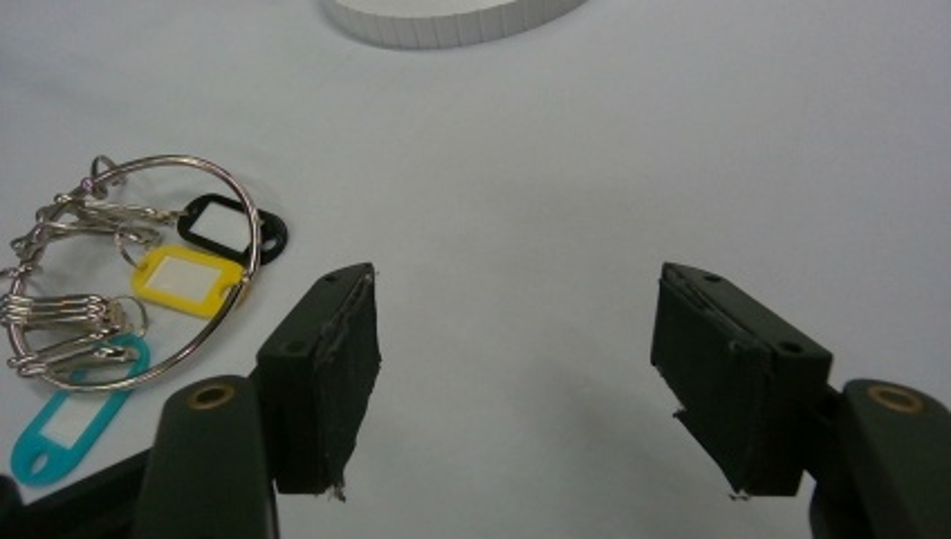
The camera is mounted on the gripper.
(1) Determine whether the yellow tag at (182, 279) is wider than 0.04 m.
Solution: no
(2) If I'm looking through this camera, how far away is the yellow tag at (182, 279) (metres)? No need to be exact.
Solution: 0.17 m
